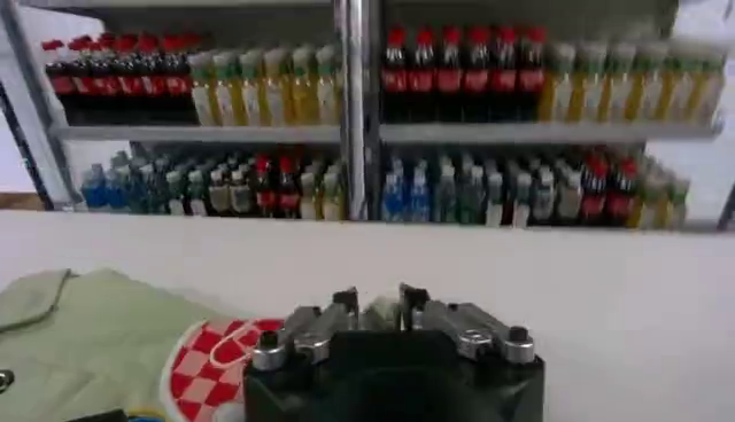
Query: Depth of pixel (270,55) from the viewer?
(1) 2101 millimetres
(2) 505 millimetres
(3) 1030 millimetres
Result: (3) 1030 millimetres
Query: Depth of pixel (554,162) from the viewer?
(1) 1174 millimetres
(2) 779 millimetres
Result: (1) 1174 millimetres
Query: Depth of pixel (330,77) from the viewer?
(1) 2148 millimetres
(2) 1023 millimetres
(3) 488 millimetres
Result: (2) 1023 millimetres
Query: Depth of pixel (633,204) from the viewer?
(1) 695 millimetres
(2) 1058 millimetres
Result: (2) 1058 millimetres
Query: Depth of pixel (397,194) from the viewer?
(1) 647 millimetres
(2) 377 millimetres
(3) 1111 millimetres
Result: (3) 1111 millimetres
